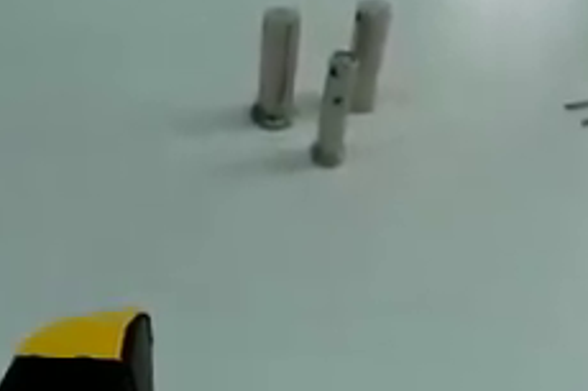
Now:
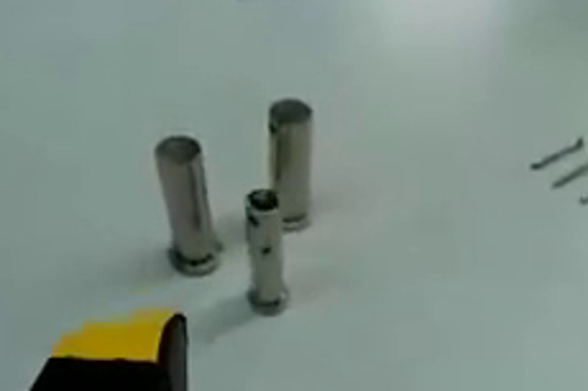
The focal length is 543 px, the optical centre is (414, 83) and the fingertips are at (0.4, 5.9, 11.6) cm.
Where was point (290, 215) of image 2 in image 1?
[357, 100]
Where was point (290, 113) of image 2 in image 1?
[374, 9]
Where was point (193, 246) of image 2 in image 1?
[274, 106]
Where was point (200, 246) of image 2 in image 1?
[280, 108]
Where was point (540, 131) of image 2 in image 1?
[579, 84]
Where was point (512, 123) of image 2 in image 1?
[556, 74]
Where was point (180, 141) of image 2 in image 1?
[283, 13]
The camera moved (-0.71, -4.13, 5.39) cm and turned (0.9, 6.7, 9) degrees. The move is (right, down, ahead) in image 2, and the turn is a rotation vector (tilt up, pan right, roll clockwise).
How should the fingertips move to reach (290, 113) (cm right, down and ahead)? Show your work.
In image 1: (374, 9)
Lens distortion: small
Without the rotation = (374, 9) rotated by (-0.9, -6.7, -9) degrees = (299, 29)
Parallax in y = 29 - 113 = -84 px
Pixels from centre = 29 - 83 = -54 px
Depth = (focal length * move down - pixels from centre * move ahead) / parallax = (543 * (-4.13) - (-54) * 5.39) / (-84) = (-2242.59 - (-291.06)) / (-84) = -1951.53 / (-84) = 23.2 cm
Right of the camera = (x - centre x) * depth / focal length = (290 - 414) * 23.2 / 543 = -5.3 cm
Down from the camera = (y - centre y) * depth / focal length = (113 - 83) * 23.2 / 543 = 1.3 cm
From the fingertips = (right, down, depth) - fingertips = (-5.3, 1.3, 23.2) - (0.4, 5.9, 11.6) = (-5.7, -4.6, 11.6) cm
Between the fingers? no
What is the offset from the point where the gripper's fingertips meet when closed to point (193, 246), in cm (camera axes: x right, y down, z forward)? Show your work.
In image 1: (274, 106)
Lens distortion: too large to triangulate
Depth by eye: about 21.5 cm
Right of the camera: about -9.7 cm
Down from the camera: about 7.1 cm
From the fingertips = (right, down, depth) - fingertips = (-9.7, 7.1, 21.5) - (0.4, 5.9, 11.6) = (-10.1, 1.2, 9.9) cm
Between the fingers? no
